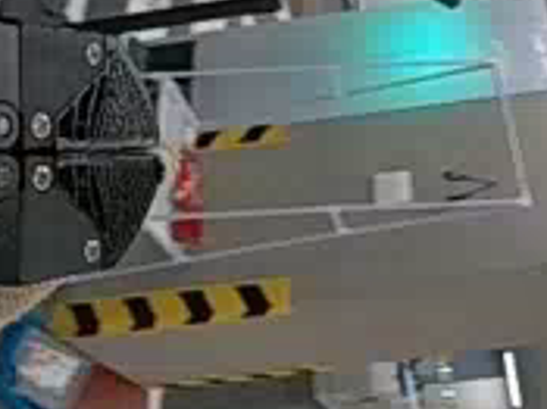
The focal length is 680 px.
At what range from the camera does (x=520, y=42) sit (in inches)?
95.61

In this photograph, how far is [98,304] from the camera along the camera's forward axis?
2.36 m

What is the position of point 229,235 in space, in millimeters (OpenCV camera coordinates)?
(-133, 99, 2324)

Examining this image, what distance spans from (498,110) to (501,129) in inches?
3.25

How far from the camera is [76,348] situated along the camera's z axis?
2.55 meters

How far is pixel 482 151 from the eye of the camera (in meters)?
2.25

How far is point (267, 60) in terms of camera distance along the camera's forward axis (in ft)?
8.81

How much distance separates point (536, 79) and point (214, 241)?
127.4cm

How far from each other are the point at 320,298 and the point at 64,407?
0.81 metres

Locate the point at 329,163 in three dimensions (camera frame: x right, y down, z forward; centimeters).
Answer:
(20.4, -14.5, 239.0)

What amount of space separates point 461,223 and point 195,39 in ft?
4.55

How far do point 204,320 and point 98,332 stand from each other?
357mm

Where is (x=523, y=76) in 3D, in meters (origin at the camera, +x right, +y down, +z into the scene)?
(0.916, -0.469, 2.357)

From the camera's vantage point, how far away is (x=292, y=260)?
2236mm

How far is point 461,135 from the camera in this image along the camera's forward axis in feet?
7.57

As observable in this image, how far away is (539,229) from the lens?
6.740 ft

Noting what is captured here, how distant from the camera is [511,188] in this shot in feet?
7.01

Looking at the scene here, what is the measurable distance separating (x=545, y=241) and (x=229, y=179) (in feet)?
3.62
